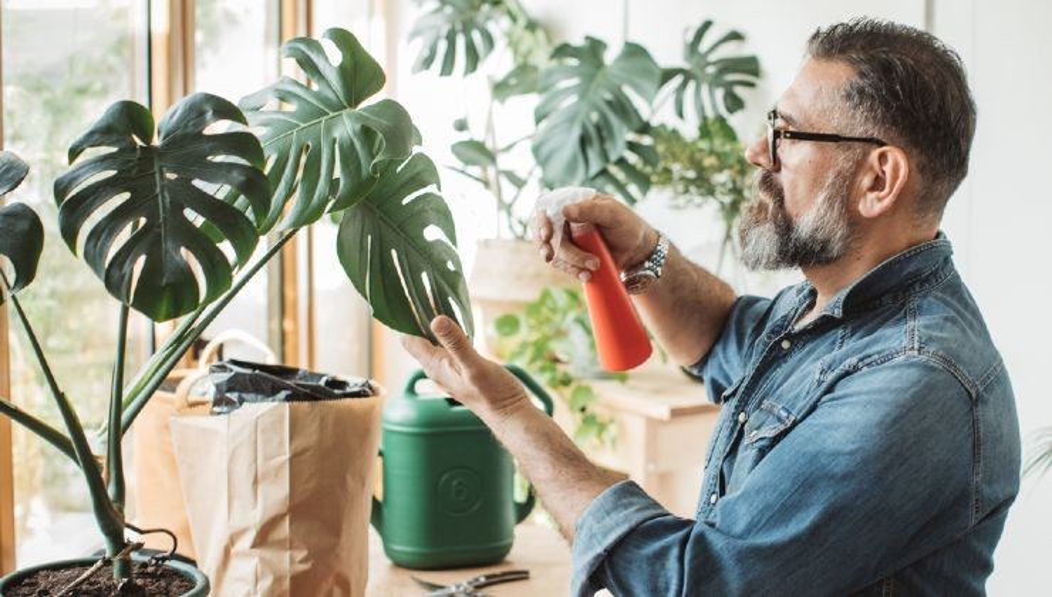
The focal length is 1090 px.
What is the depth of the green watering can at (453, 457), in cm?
163.9
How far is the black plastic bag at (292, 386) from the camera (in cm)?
140.0
